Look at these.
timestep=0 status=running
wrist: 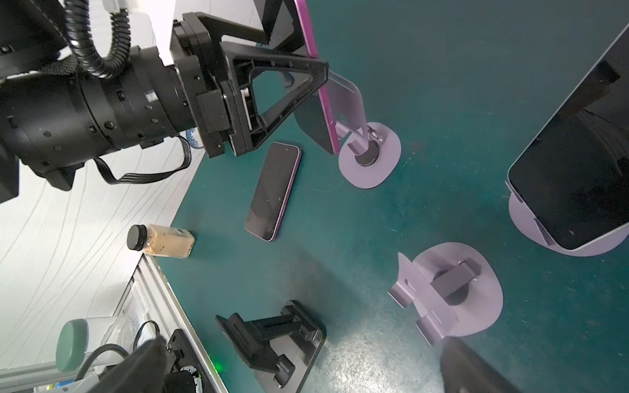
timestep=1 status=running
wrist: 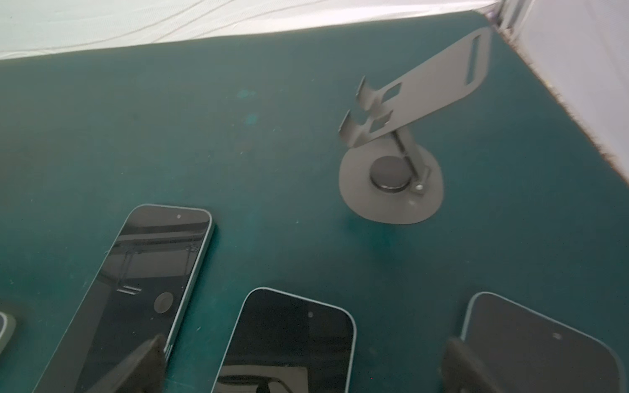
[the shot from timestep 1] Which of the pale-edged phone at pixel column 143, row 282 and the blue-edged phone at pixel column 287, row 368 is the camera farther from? pale-edged phone
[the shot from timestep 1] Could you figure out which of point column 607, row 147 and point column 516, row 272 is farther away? point column 607, row 147
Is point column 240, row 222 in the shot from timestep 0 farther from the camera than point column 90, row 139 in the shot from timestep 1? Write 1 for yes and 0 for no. 1
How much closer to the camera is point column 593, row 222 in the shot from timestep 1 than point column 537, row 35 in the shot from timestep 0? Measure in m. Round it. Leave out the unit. 0.10
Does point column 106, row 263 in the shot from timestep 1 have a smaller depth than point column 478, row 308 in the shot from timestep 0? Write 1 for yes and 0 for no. 1
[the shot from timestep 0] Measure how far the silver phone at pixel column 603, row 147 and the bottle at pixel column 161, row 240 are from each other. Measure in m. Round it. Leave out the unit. 0.56
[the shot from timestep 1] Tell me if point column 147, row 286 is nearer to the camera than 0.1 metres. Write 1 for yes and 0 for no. 0
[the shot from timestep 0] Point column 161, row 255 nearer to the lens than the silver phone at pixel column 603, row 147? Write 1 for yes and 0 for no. 0
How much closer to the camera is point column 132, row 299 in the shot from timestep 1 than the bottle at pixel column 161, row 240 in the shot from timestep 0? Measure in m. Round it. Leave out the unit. 0.31
